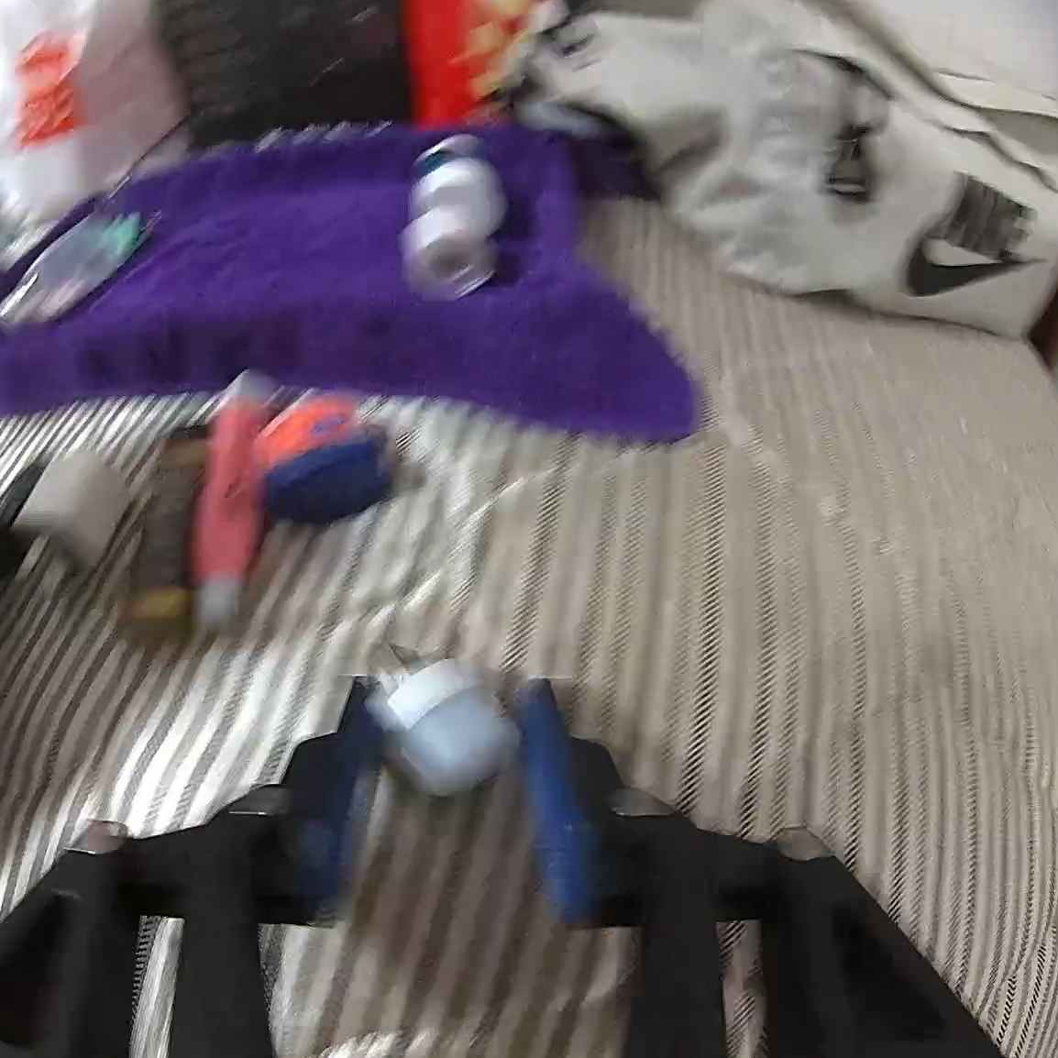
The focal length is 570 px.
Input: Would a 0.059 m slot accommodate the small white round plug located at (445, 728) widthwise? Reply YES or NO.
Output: YES
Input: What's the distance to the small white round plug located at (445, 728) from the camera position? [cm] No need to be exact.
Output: 10
